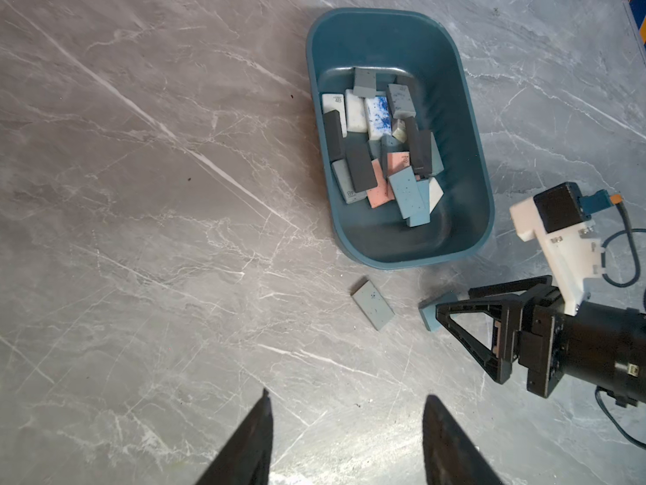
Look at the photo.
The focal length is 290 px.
<question>Lateral offset, tool tip to the flat grey eraser at (373, 304)? Use mm. Roughly is fine. Spell it out.</question>
<answer>right by twenty-four millimetres</answer>
<question>So is the storage box at (394, 40) left of the fingers, or right of them?</question>
<answer>right</answer>
